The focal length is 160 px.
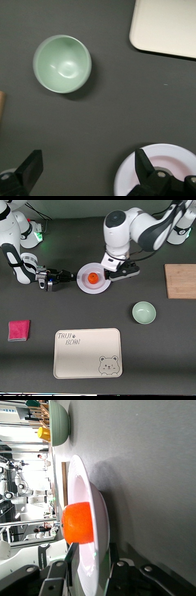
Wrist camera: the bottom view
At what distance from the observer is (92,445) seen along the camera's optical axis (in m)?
0.27

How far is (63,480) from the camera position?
69.1 centimetres

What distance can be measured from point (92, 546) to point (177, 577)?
185 mm

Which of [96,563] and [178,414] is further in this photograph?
[96,563]

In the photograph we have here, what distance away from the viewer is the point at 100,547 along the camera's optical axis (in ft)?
0.56

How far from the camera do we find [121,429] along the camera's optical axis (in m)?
0.16

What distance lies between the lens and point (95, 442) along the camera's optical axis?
24.8 centimetres

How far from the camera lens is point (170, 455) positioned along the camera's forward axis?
0.336ft

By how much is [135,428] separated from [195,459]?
0.07 metres

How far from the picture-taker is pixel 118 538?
0.19m

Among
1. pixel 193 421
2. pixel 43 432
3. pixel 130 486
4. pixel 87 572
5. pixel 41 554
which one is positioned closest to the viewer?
pixel 193 421

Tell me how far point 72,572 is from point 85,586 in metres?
0.12

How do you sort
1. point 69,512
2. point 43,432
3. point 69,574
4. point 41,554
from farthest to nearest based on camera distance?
point 43,432 > point 41,554 > point 69,512 > point 69,574

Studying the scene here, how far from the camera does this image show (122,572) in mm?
107

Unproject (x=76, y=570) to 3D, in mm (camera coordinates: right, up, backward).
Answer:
(-21, -72, -156)

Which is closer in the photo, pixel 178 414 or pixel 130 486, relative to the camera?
pixel 178 414

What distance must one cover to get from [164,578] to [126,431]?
0.13 meters

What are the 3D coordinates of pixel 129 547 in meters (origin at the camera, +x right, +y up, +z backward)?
(0.033, -0.053, -0.167)

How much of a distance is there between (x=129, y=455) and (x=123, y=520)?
70mm

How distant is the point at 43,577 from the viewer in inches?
4.37

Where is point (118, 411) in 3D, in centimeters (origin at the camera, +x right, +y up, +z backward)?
(2.2, 9.2, -16.8)

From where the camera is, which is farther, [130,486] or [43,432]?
[43,432]

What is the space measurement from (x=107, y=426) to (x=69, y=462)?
1.221 ft
